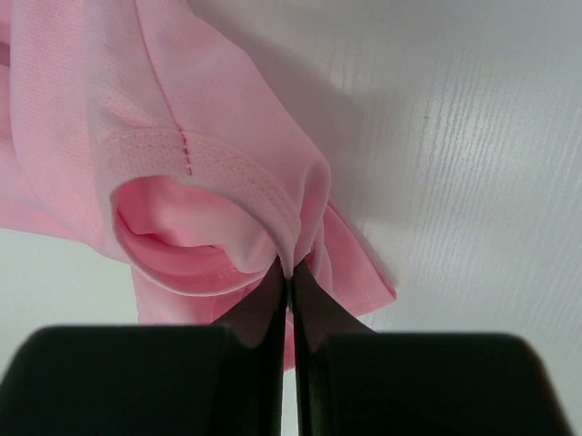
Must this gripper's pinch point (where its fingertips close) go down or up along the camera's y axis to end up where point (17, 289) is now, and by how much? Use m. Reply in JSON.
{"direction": "down", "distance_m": 0.032}

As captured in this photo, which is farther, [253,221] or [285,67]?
[285,67]

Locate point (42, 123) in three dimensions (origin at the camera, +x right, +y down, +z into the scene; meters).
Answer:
(-0.101, -0.040, 0.142)

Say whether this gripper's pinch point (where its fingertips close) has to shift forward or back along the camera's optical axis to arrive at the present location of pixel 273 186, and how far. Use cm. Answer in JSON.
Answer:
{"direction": "back", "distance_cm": 2.8}

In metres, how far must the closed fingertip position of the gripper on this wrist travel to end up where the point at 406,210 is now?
0.065

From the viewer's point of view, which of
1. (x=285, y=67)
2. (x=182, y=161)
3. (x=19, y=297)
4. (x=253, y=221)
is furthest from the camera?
(x=19, y=297)

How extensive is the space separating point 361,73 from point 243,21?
0.190 ft

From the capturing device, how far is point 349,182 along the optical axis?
0.172m

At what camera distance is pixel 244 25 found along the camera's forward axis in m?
0.158

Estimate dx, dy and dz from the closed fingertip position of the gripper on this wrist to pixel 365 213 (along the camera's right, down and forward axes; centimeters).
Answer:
(3.8, -2.2, 2.7)

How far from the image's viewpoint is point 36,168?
5.78 inches

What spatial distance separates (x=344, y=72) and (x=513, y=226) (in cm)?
10.4

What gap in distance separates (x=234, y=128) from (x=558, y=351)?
7.54 inches

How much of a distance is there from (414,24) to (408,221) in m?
0.085

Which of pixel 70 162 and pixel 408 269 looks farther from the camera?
pixel 408 269

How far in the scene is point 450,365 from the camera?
0.031 meters

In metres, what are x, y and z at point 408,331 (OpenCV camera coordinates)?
(0.062, 0.058, 0.189)

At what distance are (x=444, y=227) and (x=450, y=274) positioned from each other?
26mm

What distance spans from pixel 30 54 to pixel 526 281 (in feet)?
0.779

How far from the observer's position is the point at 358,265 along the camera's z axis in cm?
18.2

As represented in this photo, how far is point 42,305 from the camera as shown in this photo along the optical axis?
260mm

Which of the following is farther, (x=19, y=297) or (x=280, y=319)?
(x=19, y=297)

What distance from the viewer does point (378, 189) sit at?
0.170m

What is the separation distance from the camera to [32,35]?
5.43 inches

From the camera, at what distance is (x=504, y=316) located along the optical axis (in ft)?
0.583

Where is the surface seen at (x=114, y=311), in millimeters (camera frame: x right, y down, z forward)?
(-123, 61, 244)

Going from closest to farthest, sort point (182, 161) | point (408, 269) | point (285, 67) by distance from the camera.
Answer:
point (182, 161) < point (285, 67) < point (408, 269)
